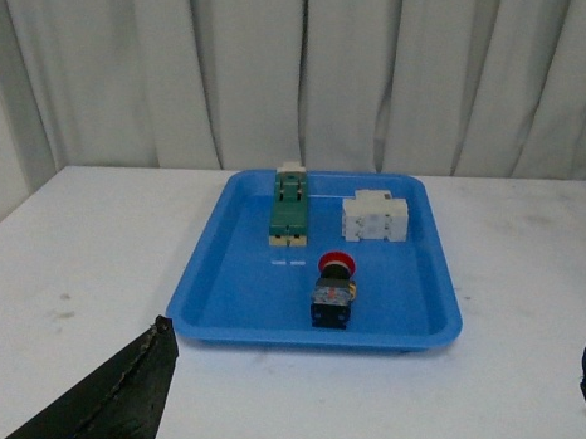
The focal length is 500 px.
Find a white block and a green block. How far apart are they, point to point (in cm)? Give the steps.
White block: at (375, 218), depth ≈ 59.8 cm
Green block: at (287, 208), depth ≈ 61.3 cm
Offset across the image ≈ 10.6 cm
Depth offset = 61.3 - 59.8 = 1.5 cm
Distance = √(offset across the image² + depth offset²) = √(10.6² + 1.5²) = 10.7 cm
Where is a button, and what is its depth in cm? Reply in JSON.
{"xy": [335, 288], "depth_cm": 48.2}
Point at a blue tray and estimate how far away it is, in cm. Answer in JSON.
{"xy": [201, 298], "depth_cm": 49.6}
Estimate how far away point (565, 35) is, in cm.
63.1
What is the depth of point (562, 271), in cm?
56.8
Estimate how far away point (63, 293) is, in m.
0.52
